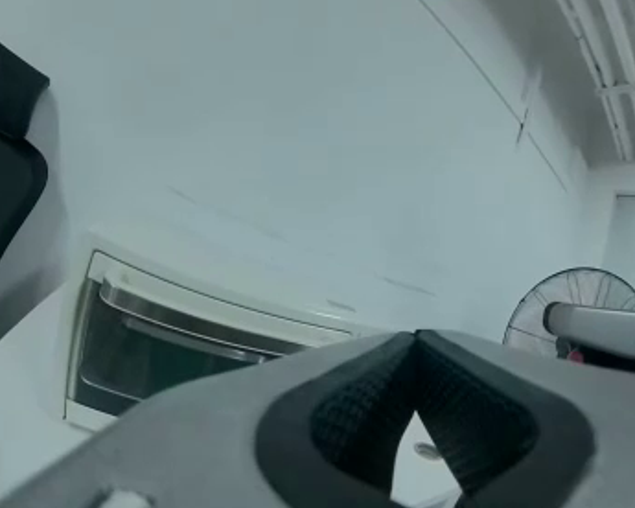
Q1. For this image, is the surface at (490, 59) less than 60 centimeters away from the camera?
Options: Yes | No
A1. No

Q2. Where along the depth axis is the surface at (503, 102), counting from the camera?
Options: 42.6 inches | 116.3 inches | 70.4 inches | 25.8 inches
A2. 42.6 inches

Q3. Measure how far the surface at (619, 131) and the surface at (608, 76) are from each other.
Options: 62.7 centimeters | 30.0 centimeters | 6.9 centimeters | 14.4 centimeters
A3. 62.7 centimeters

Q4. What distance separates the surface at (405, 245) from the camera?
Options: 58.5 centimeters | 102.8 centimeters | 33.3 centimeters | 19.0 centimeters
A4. 102.8 centimeters

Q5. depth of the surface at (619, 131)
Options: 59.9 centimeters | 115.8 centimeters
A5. 115.8 centimeters

